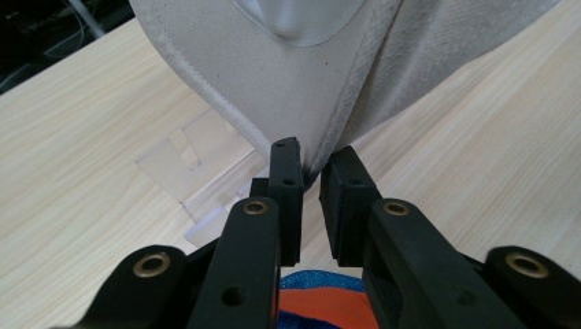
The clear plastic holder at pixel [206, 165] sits 228 mm from the camera.
